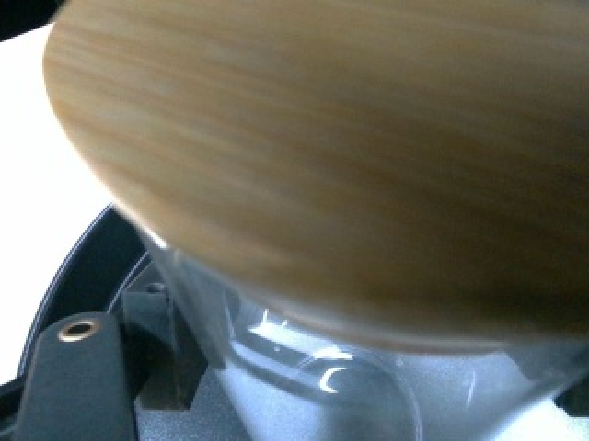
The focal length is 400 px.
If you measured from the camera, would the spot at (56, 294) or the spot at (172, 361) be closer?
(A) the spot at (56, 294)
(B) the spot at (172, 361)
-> (B)
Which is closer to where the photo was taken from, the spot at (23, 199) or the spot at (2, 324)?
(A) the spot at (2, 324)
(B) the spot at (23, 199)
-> (A)
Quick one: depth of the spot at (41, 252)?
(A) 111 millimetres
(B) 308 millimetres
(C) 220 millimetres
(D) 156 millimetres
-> (C)
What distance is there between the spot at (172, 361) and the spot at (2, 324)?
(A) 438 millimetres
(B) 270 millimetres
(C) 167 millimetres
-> (C)
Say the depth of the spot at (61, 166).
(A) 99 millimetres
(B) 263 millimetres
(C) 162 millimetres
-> (B)
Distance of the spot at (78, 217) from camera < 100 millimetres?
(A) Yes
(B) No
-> (B)
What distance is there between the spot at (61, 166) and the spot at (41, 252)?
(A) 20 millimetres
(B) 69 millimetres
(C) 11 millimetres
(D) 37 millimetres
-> (B)
